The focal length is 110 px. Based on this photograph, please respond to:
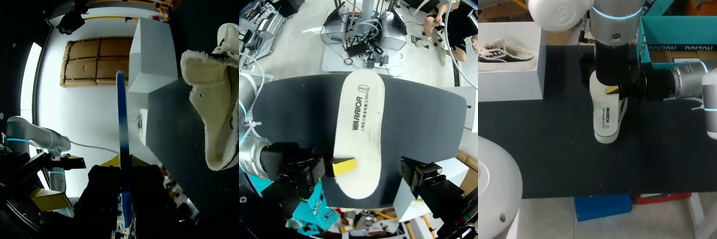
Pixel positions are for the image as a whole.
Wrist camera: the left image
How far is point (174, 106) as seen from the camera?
352 mm

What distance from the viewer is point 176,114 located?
0.333 m

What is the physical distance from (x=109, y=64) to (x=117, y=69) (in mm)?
156

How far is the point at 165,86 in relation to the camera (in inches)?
16.58

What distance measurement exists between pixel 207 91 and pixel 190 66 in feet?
0.174

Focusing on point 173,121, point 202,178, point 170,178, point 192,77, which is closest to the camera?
point 192,77

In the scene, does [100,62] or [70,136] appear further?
[70,136]

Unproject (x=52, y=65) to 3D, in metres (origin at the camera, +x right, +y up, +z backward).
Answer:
(-1.211, 0.949, -1.397)

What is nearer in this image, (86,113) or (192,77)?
(192,77)

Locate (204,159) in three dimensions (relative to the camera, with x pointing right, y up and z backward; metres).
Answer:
(0.203, -0.100, -0.177)

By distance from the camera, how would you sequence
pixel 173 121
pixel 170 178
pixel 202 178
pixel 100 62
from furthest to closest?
pixel 170 178 → pixel 100 62 → pixel 173 121 → pixel 202 178

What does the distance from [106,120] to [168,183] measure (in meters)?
1.526

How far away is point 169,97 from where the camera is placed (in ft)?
1.295

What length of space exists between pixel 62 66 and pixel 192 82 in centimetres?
176.0

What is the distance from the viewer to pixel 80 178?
65.99 inches

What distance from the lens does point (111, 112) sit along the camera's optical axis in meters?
1.526

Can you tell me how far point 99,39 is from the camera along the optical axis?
4.212ft

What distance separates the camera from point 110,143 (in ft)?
5.201

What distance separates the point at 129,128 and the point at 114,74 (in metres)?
0.815

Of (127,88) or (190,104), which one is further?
(127,88)

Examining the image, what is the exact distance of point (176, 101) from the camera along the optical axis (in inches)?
13.08

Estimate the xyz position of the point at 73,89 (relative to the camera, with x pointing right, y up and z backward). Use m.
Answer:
(-0.706, 0.451, -1.473)

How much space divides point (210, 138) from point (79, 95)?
1.609 m
